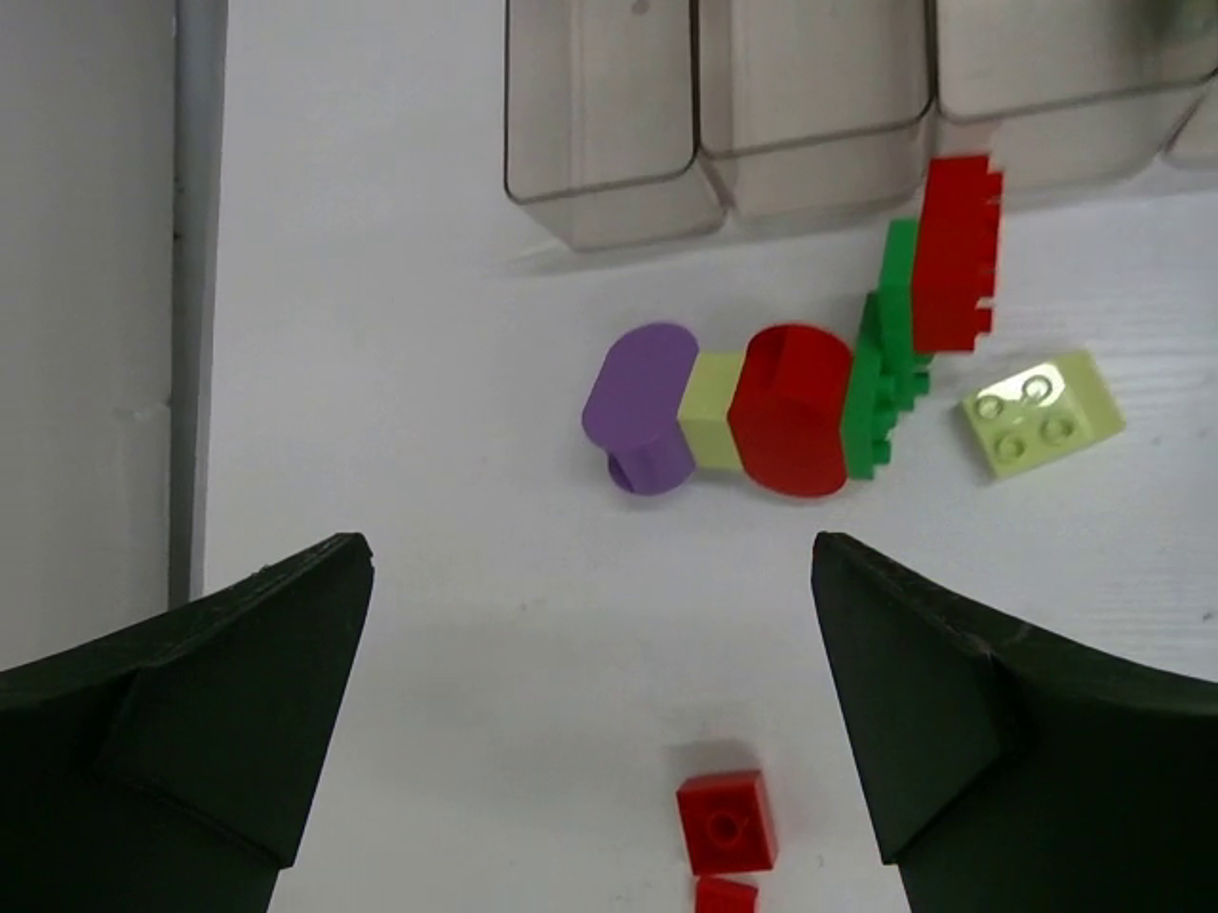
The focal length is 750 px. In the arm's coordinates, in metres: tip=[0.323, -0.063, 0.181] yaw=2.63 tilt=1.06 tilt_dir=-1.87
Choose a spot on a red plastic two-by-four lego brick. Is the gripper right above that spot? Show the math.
Red plastic two-by-four lego brick: at (726, 807)
Going straight down, the gripper lands at: (745, 555)
Error right in the picture ≈ -0.007 m
Error up in the picture ≈ -0.096 m
Picture right, in the arm's axes = (cos(yaw), sin(yaw)) = (cos(2.63), sin(2.63)) = (-0.872, 0.490)
Picture up, in the arm's axes = (-sin(yaw), cos(yaw)) = (-0.490, -0.872)
Move = error right × picture right + error up × picture up = -0.007 × (-0.872, 0.490) + (-0.096) × (-0.490, -0.872) = (0.053, 0.080) m
Target = tip + move = (0.323, -0.063) + (0.053, 0.080) = (0.376, 0.017) m
Distance to move = √(0.053² + 0.080²) = 0.096 m
Lined up (within 0.02 m)? 0.096 ≥ 0.02, so no
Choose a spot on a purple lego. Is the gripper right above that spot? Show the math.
Purple lego: at (636, 394)
Going straight down, the gripper lands at: (745, 555)
Error right in the picture ≈ -0.031 m
Error up in the picture ≈ 0.061 m
Picture right, in the arm's axes = (cos(yaw), sin(yaw)) = (cos(2.63), sin(2.63)) = (-0.872, 0.490)
Picture up, in the arm's axes = (-sin(yaw), cos(yaw)) = (-0.490, -0.872)
Move = error right × picture right + error up × picture up = -0.031 × (-0.872, 0.490) + 0.061 × (-0.490, -0.872) = (-0.003, -0.068) m
Target = tip + move = (0.323, -0.063) + (-0.003, -0.068) = (0.320, -0.131) m
Distance to move = √((-0.003)² + (-0.068)²) = 0.068 m
Lined up (within 0.02 m)? 0.068 ≥ 0.02, so no
